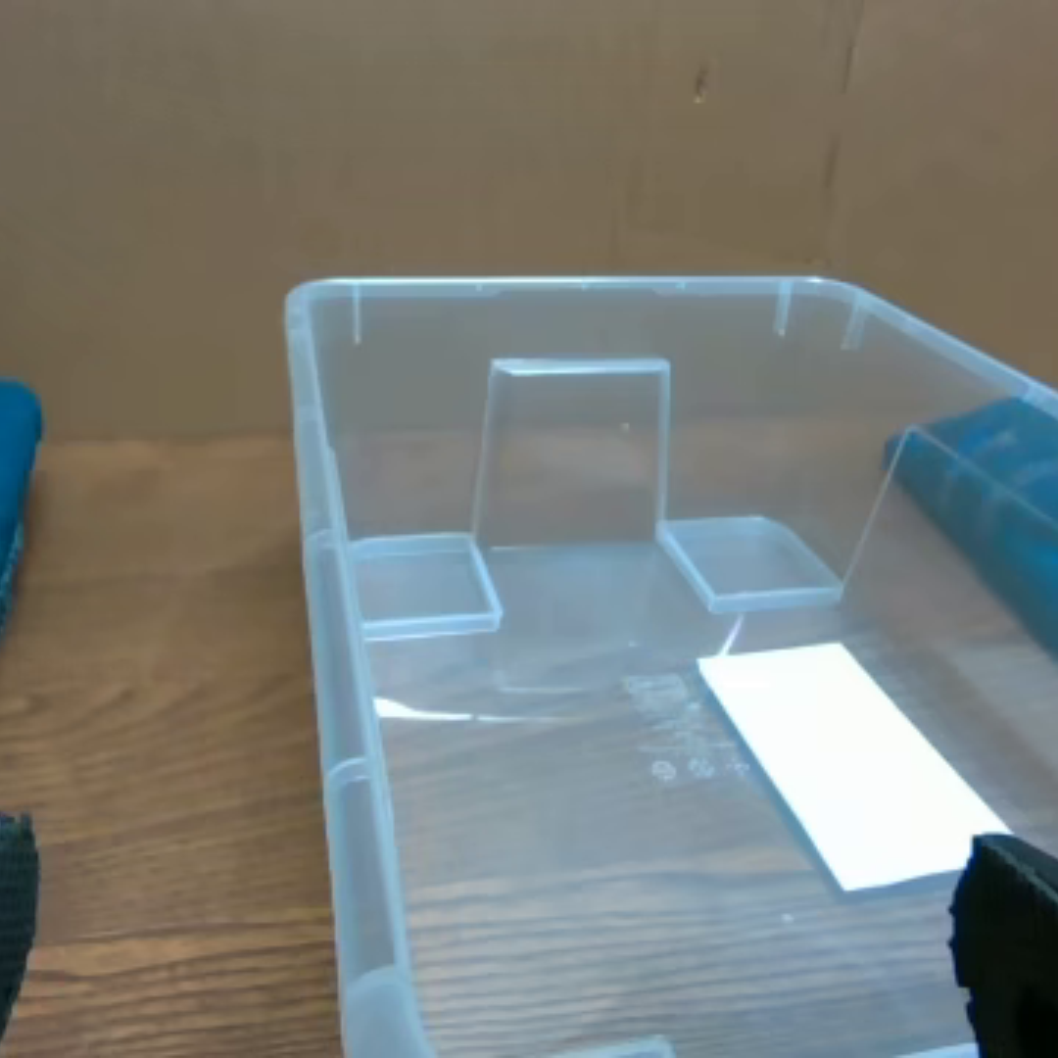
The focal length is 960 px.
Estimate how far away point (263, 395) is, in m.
0.599
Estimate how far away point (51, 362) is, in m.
0.562
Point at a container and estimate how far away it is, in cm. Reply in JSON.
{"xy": [648, 474], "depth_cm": 48.6}
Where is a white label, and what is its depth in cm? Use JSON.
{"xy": [889, 812], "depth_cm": 34.0}
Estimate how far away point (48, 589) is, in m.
0.443
